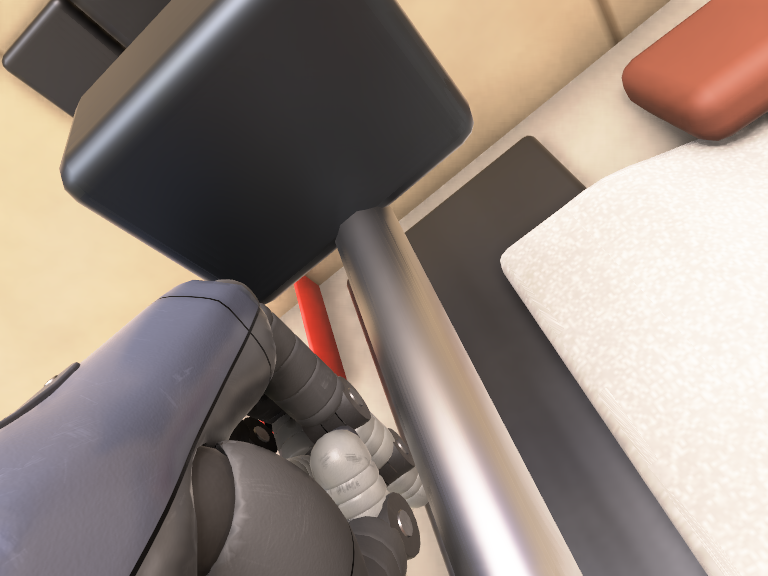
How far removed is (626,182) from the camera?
256 mm

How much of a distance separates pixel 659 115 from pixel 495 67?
98 millimetres

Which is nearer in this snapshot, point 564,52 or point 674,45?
point 674,45

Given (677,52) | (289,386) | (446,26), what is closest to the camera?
(289,386)

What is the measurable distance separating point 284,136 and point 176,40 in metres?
0.031

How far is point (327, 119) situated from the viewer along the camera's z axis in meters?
0.138

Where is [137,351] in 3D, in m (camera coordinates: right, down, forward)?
(-0.045, 0.012, 0.103)

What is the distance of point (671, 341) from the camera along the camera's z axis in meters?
0.207

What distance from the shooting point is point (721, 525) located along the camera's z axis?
17.2 cm

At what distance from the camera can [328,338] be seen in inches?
14.18

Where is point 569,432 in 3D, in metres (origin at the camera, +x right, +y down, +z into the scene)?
(0.076, 0.060, 0.232)

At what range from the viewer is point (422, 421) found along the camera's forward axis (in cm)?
11.0

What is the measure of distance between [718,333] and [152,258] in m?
0.307

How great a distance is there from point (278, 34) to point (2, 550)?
10.5 cm

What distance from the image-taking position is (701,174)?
0.247 meters

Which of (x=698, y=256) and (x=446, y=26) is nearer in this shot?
(x=698, y=256)

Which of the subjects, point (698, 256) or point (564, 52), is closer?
point (698, 256)

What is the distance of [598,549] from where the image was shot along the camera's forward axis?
0.205 meters

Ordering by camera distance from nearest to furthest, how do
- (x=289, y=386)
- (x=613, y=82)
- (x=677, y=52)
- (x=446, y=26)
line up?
(x=289, y=386), (x=677, y=52), (x=446, y=26), (x=613, y=82)

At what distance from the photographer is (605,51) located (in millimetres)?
347

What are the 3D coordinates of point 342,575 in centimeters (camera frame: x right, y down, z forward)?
(-0.7, 5.2, 10.2)

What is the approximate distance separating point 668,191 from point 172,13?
0.207m

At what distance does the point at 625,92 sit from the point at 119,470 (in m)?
0.330
